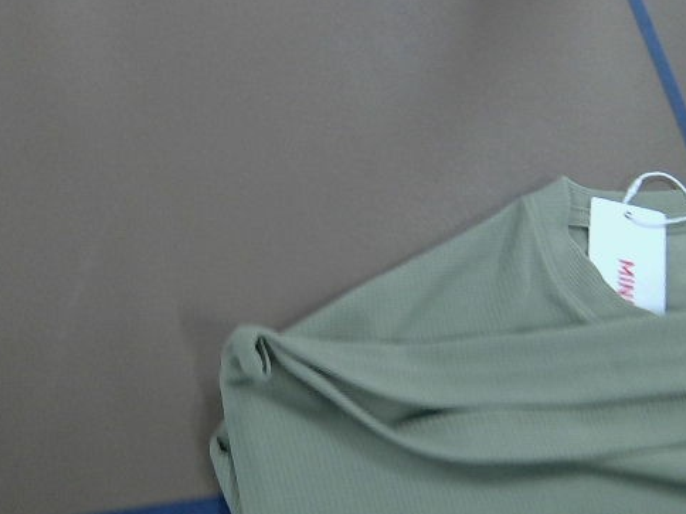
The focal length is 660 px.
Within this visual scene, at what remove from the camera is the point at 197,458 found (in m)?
0.26

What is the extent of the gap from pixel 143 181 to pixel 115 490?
13.6 centimetres

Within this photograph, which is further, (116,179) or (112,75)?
(112,75)

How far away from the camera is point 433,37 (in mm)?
366

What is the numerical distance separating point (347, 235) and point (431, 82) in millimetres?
104

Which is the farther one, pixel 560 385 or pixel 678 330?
pixel 678 330

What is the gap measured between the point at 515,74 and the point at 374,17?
83mm

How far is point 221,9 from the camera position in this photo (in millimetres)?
351

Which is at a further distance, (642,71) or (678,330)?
(642,71)

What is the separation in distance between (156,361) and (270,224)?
81mm

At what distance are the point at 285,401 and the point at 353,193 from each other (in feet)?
0.35

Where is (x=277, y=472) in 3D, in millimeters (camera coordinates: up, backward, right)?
(-86, -261, -26)

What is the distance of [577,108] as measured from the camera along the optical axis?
1.193ft

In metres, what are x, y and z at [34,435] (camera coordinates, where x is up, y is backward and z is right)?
(-0.070, -0.256, -0.121)

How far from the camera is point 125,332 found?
27.8 centimetres

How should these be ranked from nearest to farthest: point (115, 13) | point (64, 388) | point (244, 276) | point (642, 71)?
point (64, 388) < point (244, 276) < point (115, 13) < point (642, 71)

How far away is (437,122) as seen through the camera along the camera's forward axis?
344 millimetres

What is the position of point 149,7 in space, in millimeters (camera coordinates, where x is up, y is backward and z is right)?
(130, -344, -101)

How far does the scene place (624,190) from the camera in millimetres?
348

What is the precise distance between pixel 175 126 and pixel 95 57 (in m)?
0.06

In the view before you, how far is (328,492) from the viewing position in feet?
0.86

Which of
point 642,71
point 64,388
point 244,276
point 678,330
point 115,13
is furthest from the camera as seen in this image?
point 642,71

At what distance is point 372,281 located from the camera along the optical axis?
300 mm
